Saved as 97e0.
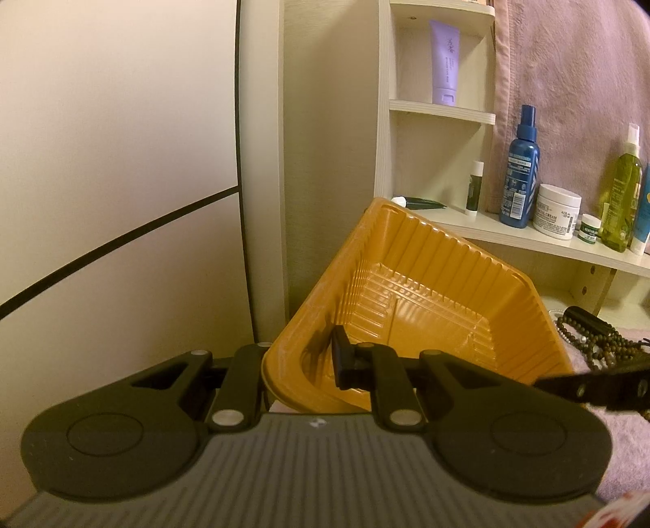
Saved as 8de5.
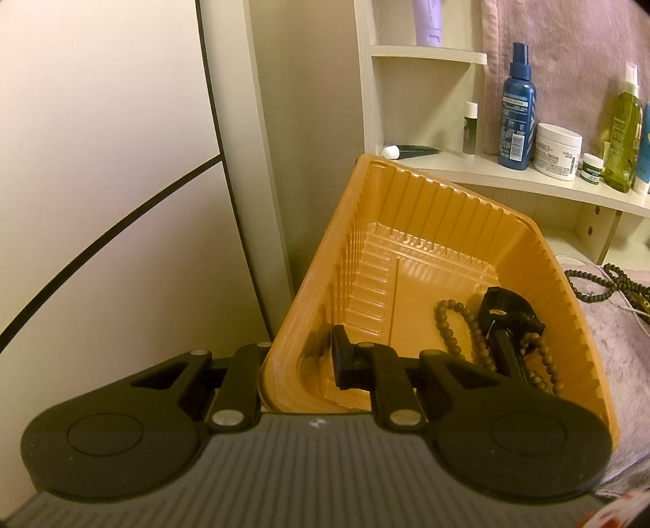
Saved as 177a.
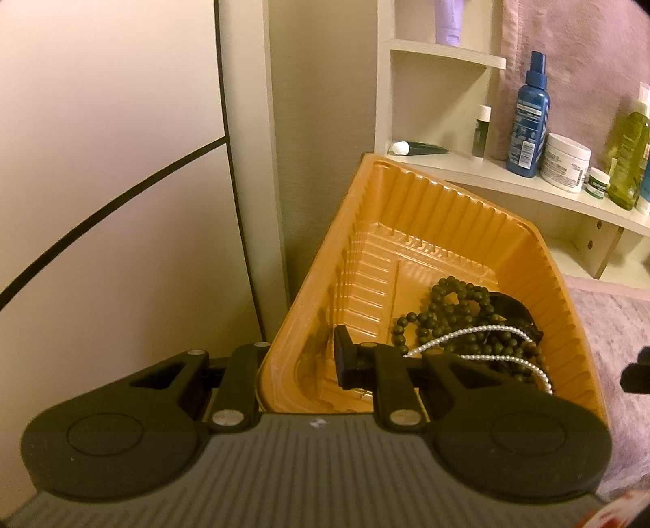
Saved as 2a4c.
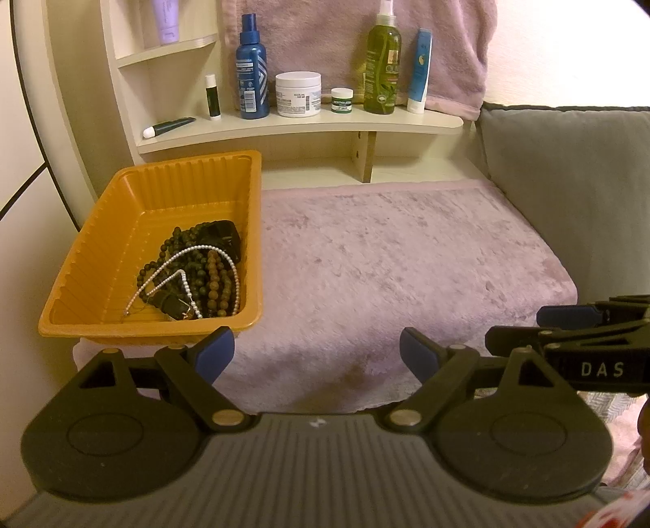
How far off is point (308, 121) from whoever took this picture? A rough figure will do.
0.38 m
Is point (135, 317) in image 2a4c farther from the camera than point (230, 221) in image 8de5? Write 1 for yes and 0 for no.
0
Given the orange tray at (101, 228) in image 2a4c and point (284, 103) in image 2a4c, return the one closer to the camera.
the orange tray at (101, 228) in image 2a4c
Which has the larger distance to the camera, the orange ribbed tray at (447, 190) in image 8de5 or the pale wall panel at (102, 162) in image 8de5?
the orange ribbed tray
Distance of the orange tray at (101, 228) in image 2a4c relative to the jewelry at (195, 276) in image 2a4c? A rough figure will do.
0.15 m
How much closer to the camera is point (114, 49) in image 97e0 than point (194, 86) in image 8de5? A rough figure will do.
0.13 m
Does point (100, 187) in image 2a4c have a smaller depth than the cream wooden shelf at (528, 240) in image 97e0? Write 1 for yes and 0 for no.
0
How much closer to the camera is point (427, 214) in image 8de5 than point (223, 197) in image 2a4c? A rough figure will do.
0.10 m
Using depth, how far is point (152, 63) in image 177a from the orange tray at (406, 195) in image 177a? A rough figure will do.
0.30 m
